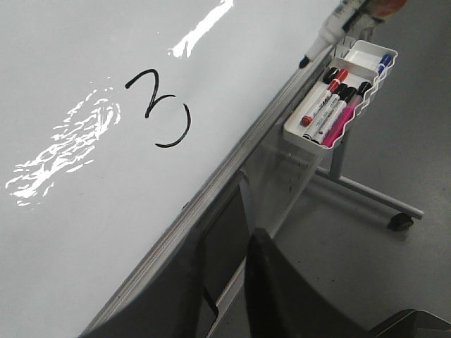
[INFO] gripper opening for the caster (centimetres): 7.1
